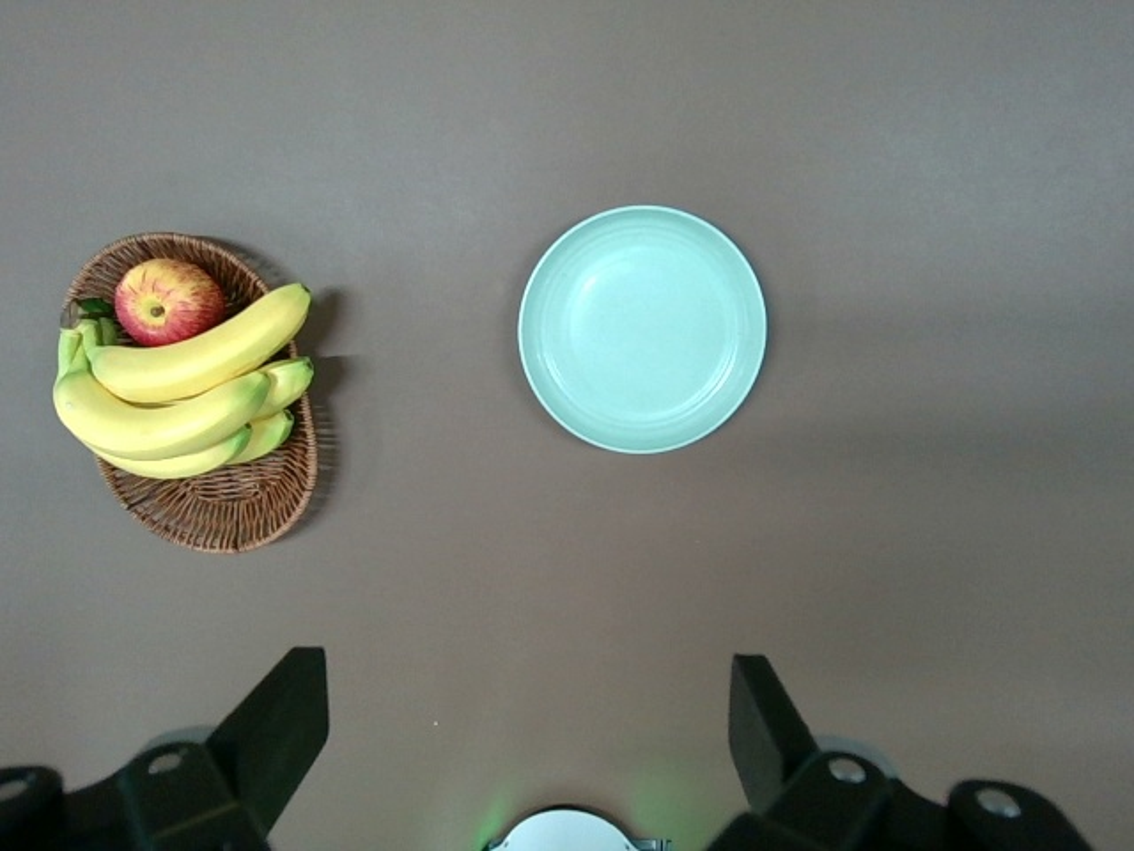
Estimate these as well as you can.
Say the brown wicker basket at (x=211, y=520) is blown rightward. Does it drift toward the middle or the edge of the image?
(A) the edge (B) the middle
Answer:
(B) the middle
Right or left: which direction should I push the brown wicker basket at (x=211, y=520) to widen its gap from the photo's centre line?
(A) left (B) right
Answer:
(A) left
